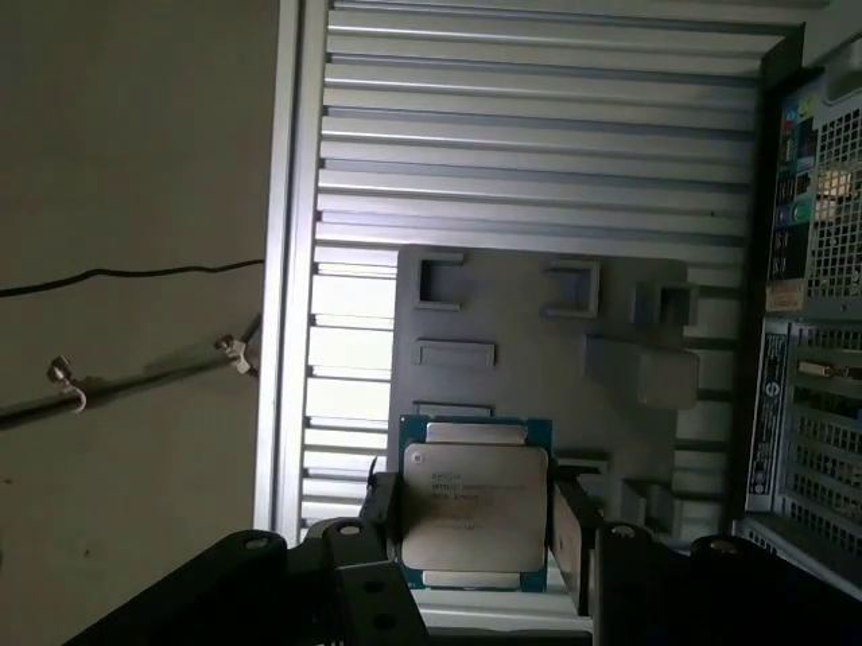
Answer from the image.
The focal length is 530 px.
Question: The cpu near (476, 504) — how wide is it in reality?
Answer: 43 mm

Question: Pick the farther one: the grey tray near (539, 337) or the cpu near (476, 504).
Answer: The grey tray

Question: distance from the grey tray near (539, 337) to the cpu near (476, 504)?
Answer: 256 mm

